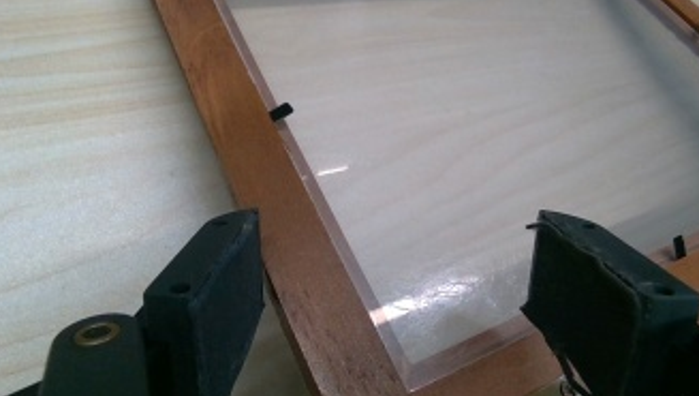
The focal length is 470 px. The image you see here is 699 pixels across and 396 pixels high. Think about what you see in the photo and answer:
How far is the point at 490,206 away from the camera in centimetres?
17.8

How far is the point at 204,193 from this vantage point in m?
0.147

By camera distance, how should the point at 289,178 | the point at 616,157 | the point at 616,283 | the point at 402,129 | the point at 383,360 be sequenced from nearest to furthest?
1. the point at 616,283
2. the point at 383,360
3. the point at 289,178
4. the point at 402,129
5. the point at 616,157

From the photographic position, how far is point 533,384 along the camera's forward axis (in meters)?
0.100

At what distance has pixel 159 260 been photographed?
0.440 ft

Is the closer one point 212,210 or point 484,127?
point 212,210

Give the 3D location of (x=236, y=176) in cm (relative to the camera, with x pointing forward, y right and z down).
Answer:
(11.6, -2.8, -0.5)

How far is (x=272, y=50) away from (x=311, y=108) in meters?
0.028

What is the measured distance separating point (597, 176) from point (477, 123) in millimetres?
61

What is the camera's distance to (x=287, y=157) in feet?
0.402

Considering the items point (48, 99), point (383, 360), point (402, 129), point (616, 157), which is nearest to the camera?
point (383, 360)

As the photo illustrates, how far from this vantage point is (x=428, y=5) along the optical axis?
0.218m

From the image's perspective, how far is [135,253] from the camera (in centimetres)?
13.3

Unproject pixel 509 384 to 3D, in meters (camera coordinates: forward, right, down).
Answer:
(0.098, 0.035, 0.041)

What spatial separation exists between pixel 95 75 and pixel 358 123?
0.293ft

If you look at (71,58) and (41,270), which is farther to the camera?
(71,58)

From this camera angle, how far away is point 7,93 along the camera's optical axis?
5.60 inches

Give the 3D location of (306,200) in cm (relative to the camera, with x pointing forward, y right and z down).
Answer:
(11.6, -1.1, 0.1)

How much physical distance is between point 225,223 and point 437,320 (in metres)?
0.089

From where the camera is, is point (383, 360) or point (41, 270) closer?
point (383, 360)

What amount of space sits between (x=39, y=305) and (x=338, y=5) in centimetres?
15.5

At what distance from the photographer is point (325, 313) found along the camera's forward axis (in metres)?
0.100

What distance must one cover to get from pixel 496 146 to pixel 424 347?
0.092 m
